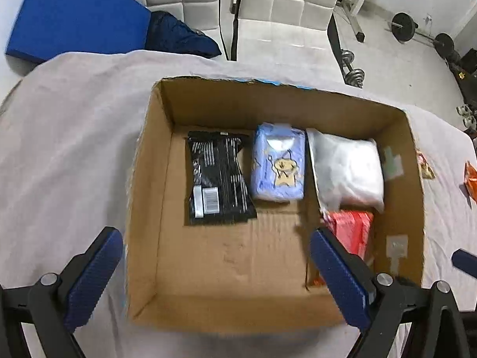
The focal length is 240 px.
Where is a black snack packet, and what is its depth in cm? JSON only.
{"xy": [219, 182], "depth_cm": 30.3}
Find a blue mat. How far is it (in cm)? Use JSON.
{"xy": [73, 15], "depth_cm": 41.8}
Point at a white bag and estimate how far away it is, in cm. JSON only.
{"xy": [346, 168], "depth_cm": 27.4}
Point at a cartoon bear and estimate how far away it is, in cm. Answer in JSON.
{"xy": [278, 168], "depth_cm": 30.8}
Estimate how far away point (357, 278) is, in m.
0.067
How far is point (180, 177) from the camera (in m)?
0.324
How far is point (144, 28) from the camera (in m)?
0.674
